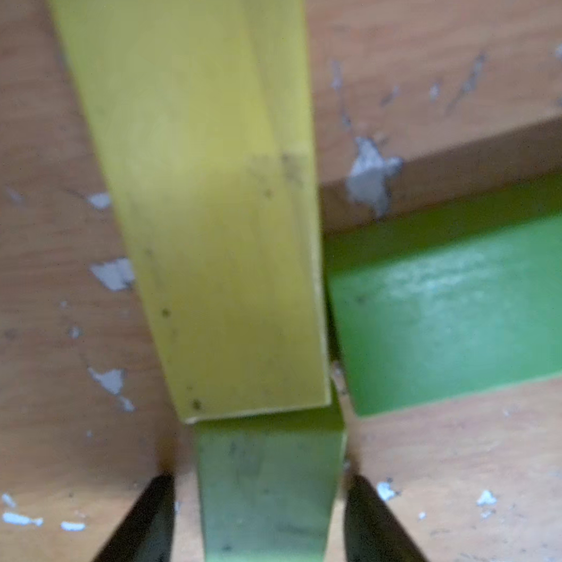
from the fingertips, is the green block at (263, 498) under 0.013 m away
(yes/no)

No.

